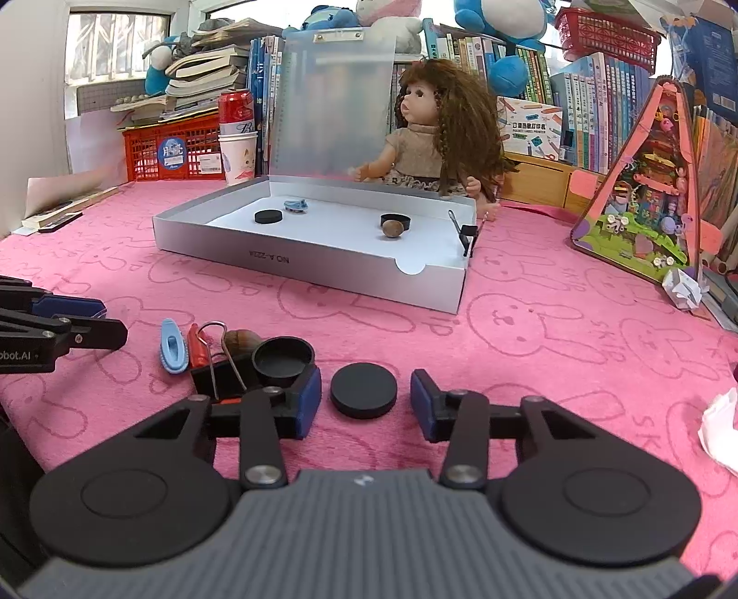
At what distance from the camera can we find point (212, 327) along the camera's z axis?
0.691 feet

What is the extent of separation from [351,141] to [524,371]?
1.702ft

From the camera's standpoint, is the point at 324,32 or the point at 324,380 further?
the point at 324,32

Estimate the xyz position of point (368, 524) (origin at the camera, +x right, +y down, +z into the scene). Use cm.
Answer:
(0.1, 3.6, 4.4)

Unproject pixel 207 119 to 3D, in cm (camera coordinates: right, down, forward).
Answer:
(-32.2, -35.7, 58.7)

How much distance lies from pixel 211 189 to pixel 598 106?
2.324ft

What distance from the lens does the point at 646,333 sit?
0.22 meters

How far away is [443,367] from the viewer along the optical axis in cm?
19.0

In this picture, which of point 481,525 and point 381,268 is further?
point 381,268

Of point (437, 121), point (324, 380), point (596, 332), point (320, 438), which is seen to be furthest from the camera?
point (437, 121)

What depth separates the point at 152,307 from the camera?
0.739 feet

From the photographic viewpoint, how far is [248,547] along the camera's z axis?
0.123 ft

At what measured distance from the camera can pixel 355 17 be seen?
52.5cm

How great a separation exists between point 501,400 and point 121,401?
20.6cm

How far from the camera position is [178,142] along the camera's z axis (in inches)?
25.46

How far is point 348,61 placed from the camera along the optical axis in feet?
1.72

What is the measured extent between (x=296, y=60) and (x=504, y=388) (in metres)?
0.66

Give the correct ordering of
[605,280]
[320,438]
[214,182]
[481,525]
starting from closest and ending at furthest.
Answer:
[481,525]
[320,438]
[605,280]
[214,182]

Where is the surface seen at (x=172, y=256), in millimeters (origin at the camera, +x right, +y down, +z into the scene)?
(-190, -36, 302)

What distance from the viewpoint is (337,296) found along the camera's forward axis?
250 millimetres

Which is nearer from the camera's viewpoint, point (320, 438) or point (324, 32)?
point (320, 438)

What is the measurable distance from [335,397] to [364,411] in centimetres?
1.5

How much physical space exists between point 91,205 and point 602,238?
0.86 m
